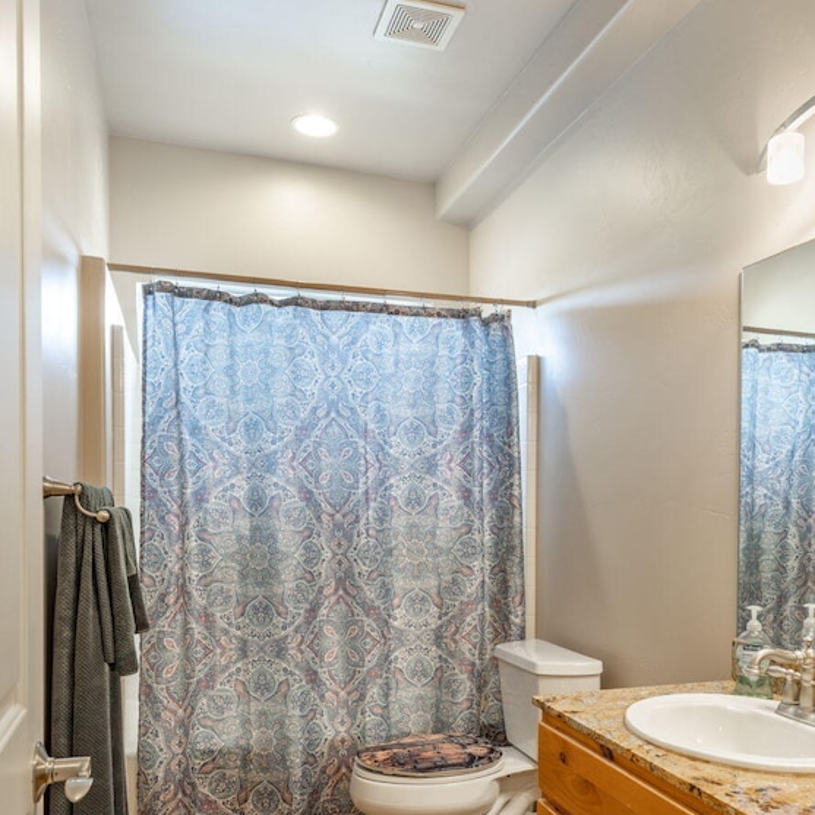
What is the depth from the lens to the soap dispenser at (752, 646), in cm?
173.4
